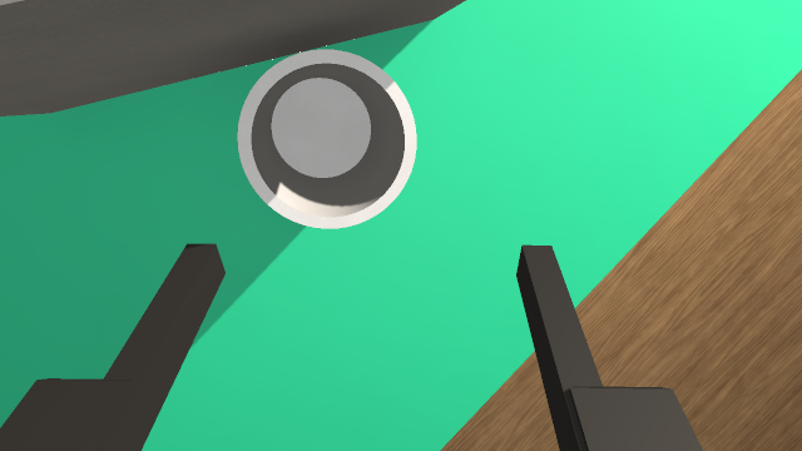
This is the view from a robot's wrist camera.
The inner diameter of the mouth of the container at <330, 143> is 5.1 cm.
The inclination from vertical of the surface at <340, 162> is 90 degrees.
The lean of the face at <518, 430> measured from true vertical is 90 degrees.
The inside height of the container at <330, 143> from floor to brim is 7.3 cm.
